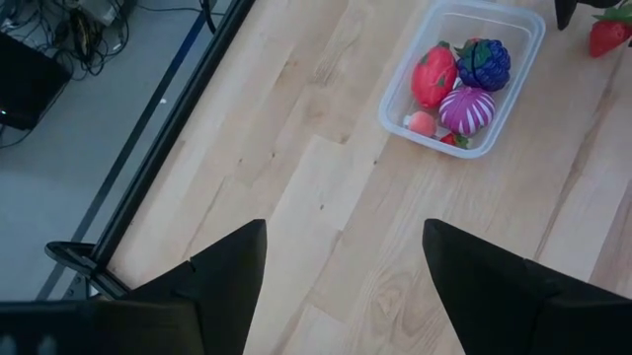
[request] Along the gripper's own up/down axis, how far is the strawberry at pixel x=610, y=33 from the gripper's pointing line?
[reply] In the eye-in-hand camera, the up/down gap between the gripper's aim and the strawberry at pixel x=610, y=33 is 3.4 in up.
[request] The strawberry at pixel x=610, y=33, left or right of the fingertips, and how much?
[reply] To be in line with the strawberry at pixel x=610, y=33, the fingertips should slide 11.2 in to the right.
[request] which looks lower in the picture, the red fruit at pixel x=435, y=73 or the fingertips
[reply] The fingertips are lower in the picture.
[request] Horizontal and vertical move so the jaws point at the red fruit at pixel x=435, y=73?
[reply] Aiming the tool tip at the red fruit at pixel x=435, y=73 without moving forward requires 4.5 in to the right and 1.8 in up.
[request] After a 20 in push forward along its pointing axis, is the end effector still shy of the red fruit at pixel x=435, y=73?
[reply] nope
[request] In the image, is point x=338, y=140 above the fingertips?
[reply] Yep.
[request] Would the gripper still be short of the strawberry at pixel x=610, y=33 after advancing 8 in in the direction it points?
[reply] yep
